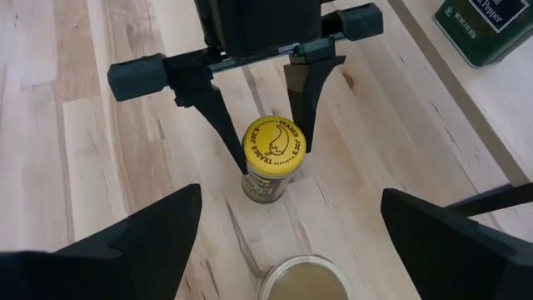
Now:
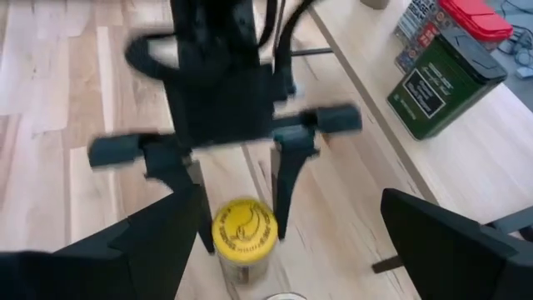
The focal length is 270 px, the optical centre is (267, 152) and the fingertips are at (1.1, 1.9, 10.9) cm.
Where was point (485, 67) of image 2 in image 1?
out of view
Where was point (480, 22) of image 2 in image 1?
out of view
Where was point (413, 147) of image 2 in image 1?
[469, 77]
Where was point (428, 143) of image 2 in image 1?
[489, 72]
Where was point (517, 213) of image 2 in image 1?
out of view
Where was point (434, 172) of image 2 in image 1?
[497, 107]
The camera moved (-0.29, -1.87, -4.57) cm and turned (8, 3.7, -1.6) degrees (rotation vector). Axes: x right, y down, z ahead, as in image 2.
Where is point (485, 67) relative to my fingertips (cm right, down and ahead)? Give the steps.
In image 1: out of view, so can't triangulate
Depth by eye ≈ 20.1 cm
Right of the camera ≈ 16.5 cm
Down from the camera ≈ -6.4 cm
Offset = (right, down, depth) − fingertips = (16.5, -6.4, 20.1) − (1.1, 1.9, 10.9) = (15.4, -8.3, 9.2) cm
Between the fingers? no
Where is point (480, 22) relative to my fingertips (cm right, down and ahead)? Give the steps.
In image 1: out of view, so can't triangulate
Depth by eye ≈ 23.8 cm
Right of the camera ≈ 19.0 cm
Down from the camera ≈ -11.6 cm
Offset = (right, down, depth) − fingertips = (19.0, -11.6, 23.8) − (1.1, 1.9, 10.9) = (17.9, -13.5, 12.9) cm
Between the fingers? no
